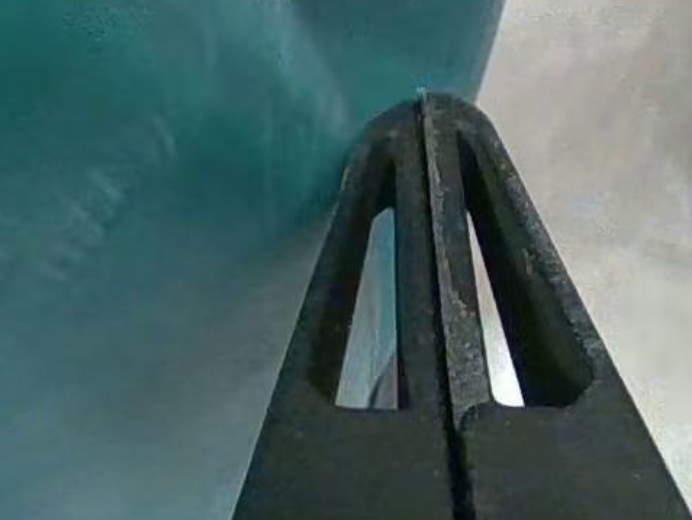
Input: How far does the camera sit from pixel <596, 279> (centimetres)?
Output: Approx. 100.3 centimetres
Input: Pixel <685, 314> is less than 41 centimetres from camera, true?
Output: No
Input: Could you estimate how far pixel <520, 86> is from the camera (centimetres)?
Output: Approx. 120.8 centimetres
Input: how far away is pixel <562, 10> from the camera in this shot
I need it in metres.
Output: Approx. 1.313 metres
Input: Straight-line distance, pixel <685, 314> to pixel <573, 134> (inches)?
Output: Approx. 11.6 inches
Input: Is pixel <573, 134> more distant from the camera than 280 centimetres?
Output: No
